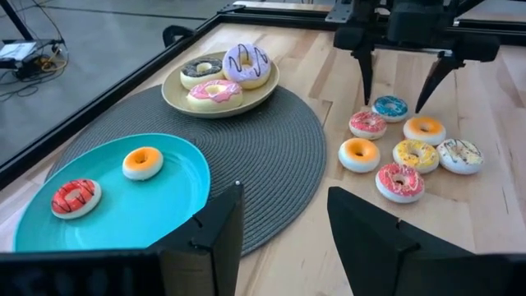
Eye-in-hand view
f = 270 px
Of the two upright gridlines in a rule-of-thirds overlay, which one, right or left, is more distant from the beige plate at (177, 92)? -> Right.
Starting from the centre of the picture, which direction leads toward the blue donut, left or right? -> Right.
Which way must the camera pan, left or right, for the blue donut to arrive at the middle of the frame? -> Right.
